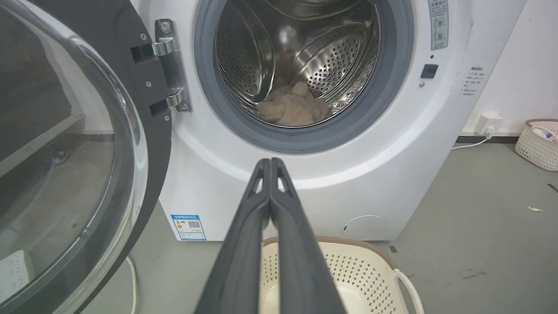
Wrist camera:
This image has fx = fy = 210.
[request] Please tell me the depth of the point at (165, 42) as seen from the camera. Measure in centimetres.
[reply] about 30.1 centimetres
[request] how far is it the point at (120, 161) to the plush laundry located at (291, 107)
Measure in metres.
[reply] about 0.455 metres
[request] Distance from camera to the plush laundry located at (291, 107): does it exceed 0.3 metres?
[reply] yes
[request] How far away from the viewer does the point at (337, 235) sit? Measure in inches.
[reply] about 22.4 inches
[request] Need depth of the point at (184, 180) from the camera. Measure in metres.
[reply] about 0.452 metres
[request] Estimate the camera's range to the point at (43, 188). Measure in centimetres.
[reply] about 22.4 centimetres
